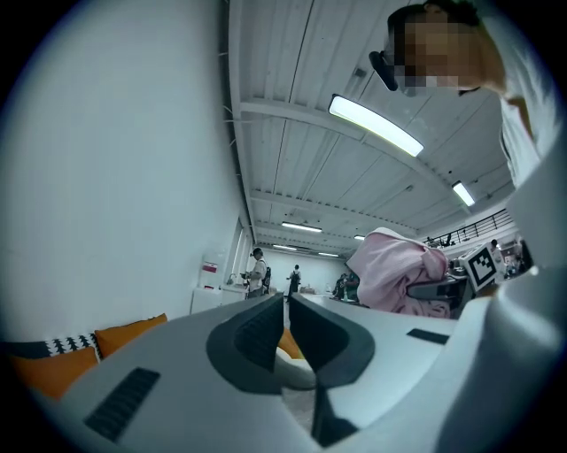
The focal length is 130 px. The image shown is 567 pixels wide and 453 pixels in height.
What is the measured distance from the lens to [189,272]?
112.1cm

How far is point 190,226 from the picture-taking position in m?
1.091

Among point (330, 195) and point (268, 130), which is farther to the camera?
point (330, 195)

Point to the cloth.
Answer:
(394,270)

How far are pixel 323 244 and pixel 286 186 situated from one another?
2484mm

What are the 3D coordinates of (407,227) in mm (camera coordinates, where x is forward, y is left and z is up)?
(3164, -3730, -14)

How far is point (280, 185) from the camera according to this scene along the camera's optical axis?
2581 mm

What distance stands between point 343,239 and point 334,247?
39.8 centimetres

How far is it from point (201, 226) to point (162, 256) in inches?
23.62

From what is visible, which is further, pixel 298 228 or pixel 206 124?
pixel 298 228

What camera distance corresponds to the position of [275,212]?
11.904ft

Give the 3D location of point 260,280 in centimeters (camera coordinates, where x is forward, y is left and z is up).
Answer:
(265.6, 47.5, -112.2)

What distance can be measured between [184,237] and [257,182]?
189.7cm

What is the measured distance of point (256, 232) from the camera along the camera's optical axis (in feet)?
13.169

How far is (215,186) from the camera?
1488mm

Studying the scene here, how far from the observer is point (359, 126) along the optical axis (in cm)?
114.1

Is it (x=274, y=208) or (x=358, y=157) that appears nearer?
(x=358, y=157)

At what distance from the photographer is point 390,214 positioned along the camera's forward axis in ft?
9.601
